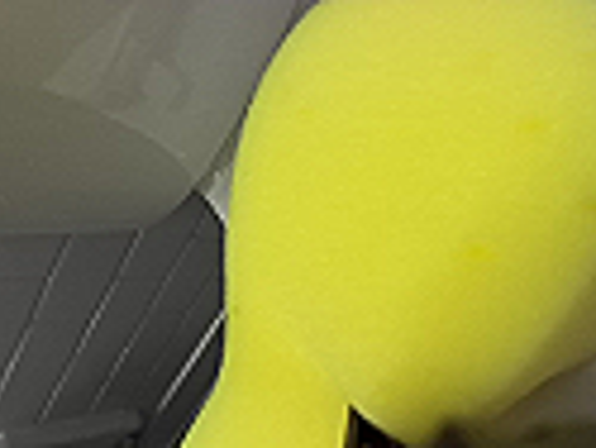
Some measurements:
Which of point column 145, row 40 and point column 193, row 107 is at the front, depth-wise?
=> point column 145, row 40
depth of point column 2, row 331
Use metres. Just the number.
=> 0.552
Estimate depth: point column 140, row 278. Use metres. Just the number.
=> 0.631
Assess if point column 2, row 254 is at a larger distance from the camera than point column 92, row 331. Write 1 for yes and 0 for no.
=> 0
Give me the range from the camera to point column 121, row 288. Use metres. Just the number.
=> 0.623
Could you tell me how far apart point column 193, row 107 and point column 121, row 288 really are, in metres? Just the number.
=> 0.449
